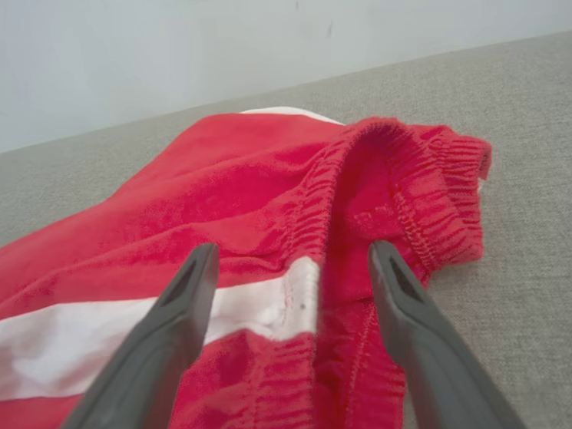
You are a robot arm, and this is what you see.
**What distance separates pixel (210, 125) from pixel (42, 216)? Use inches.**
roughly 5.4 inches

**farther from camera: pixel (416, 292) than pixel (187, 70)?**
No.

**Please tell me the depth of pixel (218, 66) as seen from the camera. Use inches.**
20.9 inches, roughly.

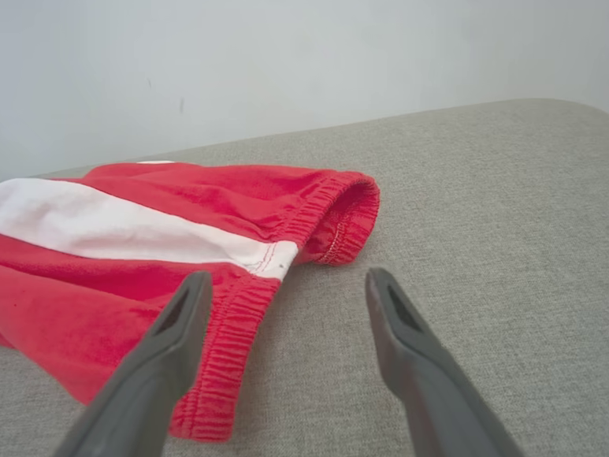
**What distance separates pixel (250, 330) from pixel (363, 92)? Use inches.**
roughly 17.8 inches

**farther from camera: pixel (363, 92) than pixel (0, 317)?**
Yes.

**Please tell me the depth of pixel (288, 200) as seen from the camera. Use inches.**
7.9 inches, roughly.

